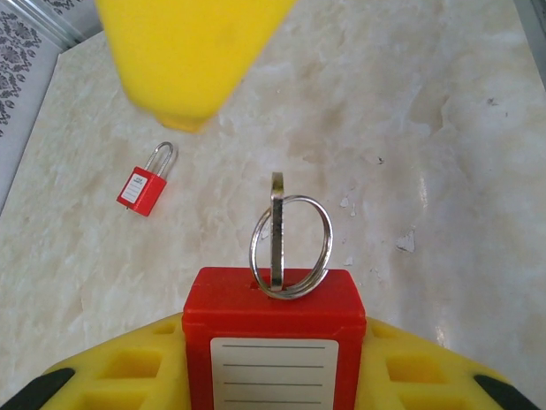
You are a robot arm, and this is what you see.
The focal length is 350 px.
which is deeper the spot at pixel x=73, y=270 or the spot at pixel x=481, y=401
the spot at pixel x=73, y=270
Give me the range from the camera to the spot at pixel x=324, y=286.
about 0.080 m
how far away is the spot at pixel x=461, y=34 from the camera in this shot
about 0.285 m
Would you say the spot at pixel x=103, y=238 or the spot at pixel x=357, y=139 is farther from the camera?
the spot at pixel x=103, y=238
